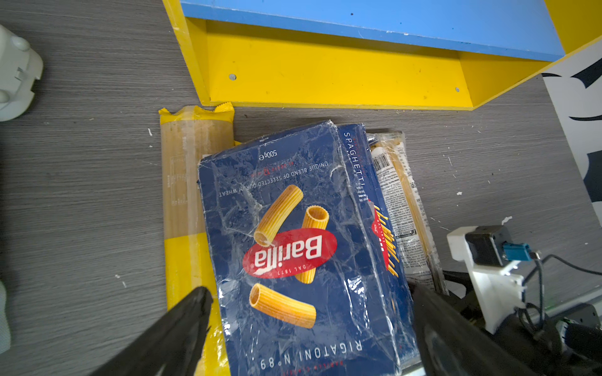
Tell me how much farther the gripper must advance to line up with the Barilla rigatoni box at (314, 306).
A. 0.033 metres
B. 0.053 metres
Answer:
B
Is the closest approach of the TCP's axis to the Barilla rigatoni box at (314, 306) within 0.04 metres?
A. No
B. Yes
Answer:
A
